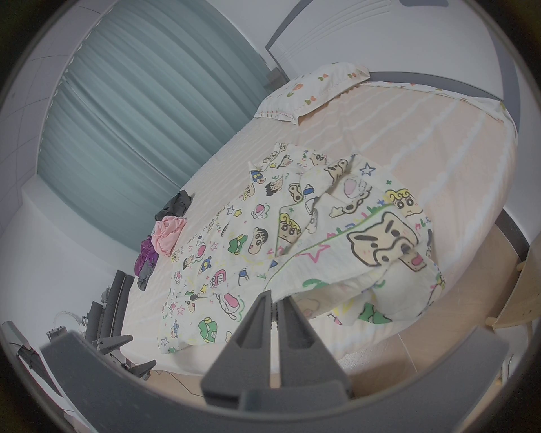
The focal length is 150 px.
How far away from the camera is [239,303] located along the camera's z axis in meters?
0.19

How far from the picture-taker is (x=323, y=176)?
0.713 ft

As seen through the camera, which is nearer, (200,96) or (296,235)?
(296,235)

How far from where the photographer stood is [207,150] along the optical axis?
1.44m

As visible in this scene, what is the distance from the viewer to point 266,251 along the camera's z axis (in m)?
0.23

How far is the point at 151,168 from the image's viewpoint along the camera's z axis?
1349mm

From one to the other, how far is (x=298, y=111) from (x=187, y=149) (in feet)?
4.67

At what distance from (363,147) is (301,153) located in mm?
137

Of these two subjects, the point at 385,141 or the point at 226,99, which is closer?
the point at 385,141

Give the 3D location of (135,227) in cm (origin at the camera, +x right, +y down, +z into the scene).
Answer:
(-202.9, 16.3, 170.5)

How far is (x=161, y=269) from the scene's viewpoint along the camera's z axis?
1.732ft

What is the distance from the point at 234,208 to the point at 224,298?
22.7cm

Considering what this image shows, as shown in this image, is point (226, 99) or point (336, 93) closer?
point (336, 93)

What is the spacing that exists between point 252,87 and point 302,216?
164.5 centimetres

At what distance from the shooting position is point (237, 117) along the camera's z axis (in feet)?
4.35

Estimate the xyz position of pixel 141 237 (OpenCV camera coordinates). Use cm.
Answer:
(-204.4, 33.2, 182.8)

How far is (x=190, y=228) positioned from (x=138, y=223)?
198.1cm

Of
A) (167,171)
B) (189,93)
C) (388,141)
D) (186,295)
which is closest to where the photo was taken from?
(388,141)

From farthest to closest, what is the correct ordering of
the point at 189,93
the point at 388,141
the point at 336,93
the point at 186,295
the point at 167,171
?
the point at 167,171 → the point at 189,93 → the point at 336,93 → the point at 186,295 → the point at 388,141

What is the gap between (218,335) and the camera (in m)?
0.18

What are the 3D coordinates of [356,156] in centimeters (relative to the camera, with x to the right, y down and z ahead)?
(13.9, -9.7, 20.4)

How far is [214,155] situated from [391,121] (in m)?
1.26

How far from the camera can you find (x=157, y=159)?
132.0 centimetres
